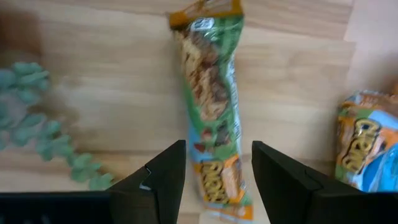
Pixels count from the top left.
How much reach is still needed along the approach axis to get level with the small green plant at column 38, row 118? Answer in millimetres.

9mm

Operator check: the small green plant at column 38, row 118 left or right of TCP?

left

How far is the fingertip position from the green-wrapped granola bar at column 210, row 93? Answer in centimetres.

3.1cm

